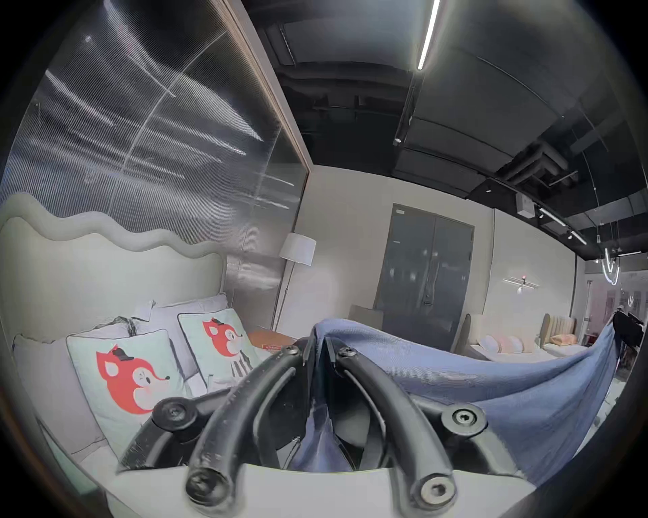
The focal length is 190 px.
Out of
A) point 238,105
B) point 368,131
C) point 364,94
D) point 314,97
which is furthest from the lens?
point 368,131

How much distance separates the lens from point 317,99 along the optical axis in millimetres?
2397

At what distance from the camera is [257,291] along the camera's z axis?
2068 millimetres

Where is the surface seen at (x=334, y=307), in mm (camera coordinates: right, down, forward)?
(153, 698, 2693)

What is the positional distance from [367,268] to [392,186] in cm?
134.0

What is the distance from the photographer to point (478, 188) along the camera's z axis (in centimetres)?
250.2

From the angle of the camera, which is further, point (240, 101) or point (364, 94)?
point (364, 94)

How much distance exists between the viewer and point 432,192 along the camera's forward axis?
8.625 feet

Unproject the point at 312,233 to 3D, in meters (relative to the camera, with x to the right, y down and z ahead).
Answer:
(-0.177, -0.375, 2.829)

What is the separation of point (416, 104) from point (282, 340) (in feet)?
8.518

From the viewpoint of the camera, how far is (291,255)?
2.019 m

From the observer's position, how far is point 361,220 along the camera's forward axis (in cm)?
275.5

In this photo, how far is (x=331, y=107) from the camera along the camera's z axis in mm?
2554

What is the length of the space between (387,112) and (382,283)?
269.3 centimetres

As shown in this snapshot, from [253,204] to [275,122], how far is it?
88.8 cm

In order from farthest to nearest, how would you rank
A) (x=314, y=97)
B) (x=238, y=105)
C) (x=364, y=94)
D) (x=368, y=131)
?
(x=368, y=131) > (x=314, y=97) > (x=364, y=94) > (x=238, y=105)

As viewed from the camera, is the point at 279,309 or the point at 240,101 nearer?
the point at 240,101

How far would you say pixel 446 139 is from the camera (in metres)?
1.560

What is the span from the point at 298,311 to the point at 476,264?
2.898 m

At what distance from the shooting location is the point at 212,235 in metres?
1.191

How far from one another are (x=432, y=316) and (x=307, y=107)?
13.018 feet

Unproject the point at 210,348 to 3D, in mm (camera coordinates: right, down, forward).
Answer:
(-503, 397, 693)

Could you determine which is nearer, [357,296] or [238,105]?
[238,105]
